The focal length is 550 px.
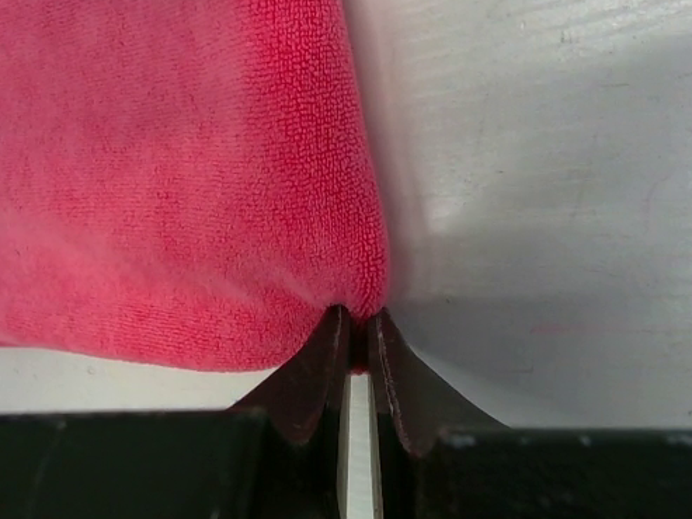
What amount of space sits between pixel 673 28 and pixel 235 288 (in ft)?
0.391

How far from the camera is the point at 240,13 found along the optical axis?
0.130m

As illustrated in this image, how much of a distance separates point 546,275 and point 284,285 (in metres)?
0.066

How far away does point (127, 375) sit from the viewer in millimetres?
217

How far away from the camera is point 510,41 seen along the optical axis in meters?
0.115

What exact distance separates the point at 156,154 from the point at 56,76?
1.76 inches

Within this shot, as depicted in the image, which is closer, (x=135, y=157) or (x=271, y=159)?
(x=271, y=159)

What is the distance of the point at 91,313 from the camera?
0.622ft

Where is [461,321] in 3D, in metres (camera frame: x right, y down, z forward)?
(0.030, 0.016, 0.141)

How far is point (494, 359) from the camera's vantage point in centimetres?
14.0

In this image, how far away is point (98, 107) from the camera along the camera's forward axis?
6.40 inches

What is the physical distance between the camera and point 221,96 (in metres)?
0.139

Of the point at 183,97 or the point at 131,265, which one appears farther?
the point at 131,265

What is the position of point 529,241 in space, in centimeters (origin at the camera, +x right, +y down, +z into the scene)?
(4.2, -0.4, 12.6)

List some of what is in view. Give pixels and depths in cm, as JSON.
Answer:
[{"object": "table", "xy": [579, 119], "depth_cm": 11.3}, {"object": "pink-red towel", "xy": [143, 162], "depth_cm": 15.9}]

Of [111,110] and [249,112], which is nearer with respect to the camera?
[249,112]

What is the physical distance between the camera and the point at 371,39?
130 millimetres
